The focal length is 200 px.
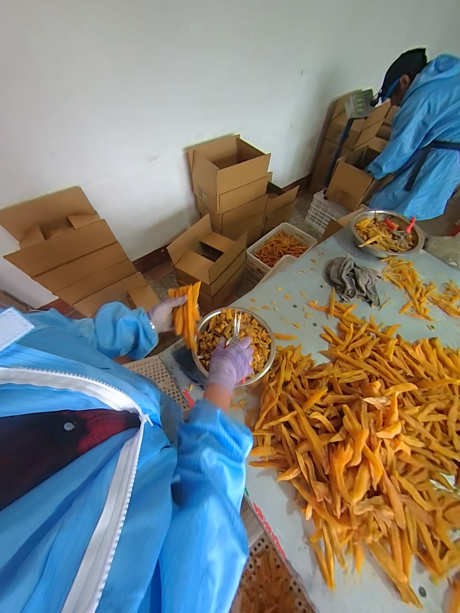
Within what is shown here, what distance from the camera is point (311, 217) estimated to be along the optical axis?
2272 mm

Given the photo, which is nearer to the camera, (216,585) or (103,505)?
(103,505)

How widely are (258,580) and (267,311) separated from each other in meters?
1.00

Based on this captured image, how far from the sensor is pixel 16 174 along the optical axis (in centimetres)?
92.5

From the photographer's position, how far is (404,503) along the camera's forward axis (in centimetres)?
45.5

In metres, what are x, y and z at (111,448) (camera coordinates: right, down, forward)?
(-0.123, 0.146, 0.207)

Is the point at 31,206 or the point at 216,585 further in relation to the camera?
the point at 31,206

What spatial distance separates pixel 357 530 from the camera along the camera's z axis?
435 millimetres

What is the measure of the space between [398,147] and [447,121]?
22.7 centimetres

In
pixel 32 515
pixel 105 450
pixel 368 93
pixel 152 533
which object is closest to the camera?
pixel 32 515

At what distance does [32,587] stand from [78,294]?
1.32m

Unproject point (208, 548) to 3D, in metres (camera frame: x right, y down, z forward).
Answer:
(-0.024, 0.274, 0.227)

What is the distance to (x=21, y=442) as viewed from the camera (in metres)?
0.17

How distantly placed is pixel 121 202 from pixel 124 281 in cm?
66.7

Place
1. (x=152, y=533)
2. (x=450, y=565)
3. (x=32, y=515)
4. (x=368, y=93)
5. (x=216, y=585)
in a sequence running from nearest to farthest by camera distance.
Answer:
(x=32, y=515) < (x=152, y=533) < (x=216, y=585) < (x=450, y=565) < (x=368, y=93)

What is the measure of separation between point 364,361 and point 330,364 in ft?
0.34

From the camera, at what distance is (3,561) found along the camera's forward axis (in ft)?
0.38

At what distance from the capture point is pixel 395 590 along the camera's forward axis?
42.7 centimetres

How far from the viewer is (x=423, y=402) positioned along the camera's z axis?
1.884ft

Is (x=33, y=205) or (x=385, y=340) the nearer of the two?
(x=385, y=340)

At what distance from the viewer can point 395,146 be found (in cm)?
135.9

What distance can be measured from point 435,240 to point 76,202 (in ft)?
7.44

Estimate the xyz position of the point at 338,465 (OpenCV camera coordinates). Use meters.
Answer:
(0.233, 0.343, 0.433)
